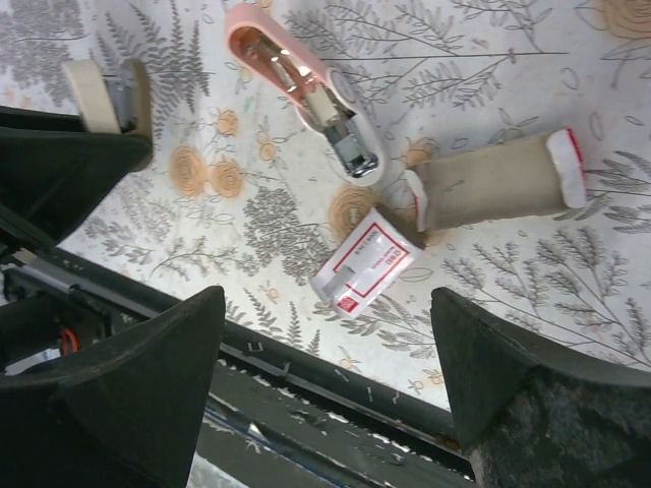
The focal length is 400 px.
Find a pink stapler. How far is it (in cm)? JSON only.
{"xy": [327, 102], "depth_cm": 21.8}
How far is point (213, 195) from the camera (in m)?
0.301
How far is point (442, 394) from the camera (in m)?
0.249
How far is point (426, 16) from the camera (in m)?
0.202
